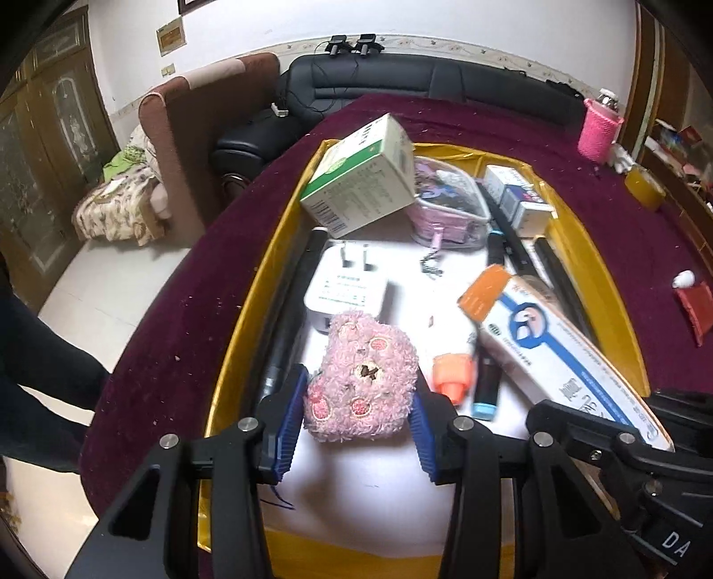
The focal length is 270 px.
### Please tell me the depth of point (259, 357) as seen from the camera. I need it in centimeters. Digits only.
13.1

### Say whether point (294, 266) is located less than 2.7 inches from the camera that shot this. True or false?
false

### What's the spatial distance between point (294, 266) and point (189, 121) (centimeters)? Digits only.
117.1

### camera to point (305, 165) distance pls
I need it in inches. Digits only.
11.2

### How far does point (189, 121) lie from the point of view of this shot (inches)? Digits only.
31.7

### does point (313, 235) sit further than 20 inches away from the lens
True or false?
false

